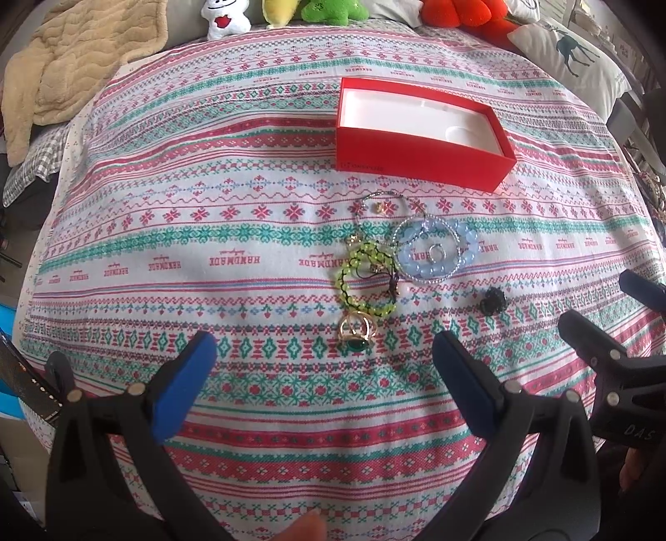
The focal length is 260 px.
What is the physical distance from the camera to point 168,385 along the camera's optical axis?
6.7cm

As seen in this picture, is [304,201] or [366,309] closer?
[366,309]

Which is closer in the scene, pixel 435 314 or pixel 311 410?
pixel 311 410

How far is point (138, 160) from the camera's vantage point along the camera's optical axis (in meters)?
0.26

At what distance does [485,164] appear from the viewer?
19.7cm

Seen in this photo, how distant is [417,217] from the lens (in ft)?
0.73

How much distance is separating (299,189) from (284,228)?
0.144 feet

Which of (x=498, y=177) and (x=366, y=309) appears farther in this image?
(x=498, y=177)

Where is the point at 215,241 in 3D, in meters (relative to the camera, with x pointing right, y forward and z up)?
(-0.089, 0.198, 0.017)

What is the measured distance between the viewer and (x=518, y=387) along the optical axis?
6.0cm

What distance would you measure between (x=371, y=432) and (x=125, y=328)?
220 millimetres

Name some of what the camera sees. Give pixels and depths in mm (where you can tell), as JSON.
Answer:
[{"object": "open red box", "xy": [416, 156], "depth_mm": 209}, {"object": "green bead bracelet", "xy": [364, 276]}, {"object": "pale blue bead bracelet", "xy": [437, 249]}, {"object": "green stone", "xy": [357, 333], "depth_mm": 183}, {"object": "thin chain", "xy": [383, 205]}]

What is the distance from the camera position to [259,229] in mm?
207

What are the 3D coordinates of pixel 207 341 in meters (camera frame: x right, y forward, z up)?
(-0.052, 0.103, -0.036)

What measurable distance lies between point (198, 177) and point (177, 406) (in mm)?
224

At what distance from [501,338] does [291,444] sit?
0.597 ft

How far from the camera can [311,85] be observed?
27.9 cm

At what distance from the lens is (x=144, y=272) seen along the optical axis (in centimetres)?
19.9
